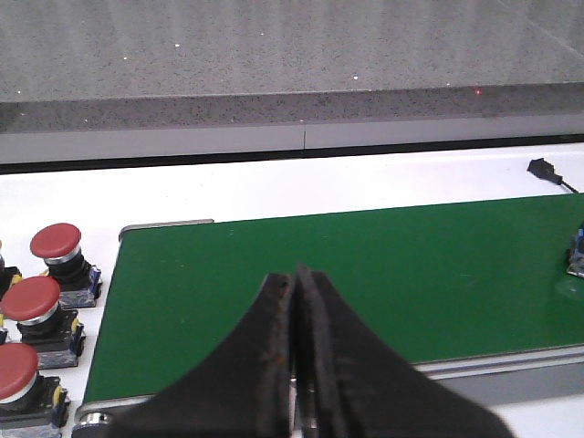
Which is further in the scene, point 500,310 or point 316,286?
point 500,310

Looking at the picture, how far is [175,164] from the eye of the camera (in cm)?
57.3

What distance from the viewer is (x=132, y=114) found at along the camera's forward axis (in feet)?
1.708

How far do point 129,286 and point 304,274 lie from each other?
0.256 metres

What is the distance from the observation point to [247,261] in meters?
0.357

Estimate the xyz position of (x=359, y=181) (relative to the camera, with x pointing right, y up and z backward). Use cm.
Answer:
(8.3, 2.2, -55.0)

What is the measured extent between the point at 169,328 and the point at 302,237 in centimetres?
12.8

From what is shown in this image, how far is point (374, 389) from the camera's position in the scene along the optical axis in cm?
6.5

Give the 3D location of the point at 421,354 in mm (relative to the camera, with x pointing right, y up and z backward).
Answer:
(84, -102, -295)

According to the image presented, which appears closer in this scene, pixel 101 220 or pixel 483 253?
pixel 483 253

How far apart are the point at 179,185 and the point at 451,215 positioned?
313mm

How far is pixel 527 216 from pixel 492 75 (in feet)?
0.761

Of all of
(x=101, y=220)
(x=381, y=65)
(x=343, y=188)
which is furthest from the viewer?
(x=381, y=65)

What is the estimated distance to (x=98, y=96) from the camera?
1.659 ft

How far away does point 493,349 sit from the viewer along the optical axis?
0.976 feet

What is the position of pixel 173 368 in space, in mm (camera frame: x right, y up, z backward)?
(-76, -108, -287)

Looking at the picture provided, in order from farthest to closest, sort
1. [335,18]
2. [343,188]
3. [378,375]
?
[335,18] → [343,188] → [378,375]

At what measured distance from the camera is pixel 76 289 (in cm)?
38.9

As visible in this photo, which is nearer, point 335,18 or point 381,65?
point 381,65

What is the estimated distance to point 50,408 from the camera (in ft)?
0.991

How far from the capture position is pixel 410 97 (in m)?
0.535

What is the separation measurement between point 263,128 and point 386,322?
1.030ft

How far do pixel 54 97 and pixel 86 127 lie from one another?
1.78 inches
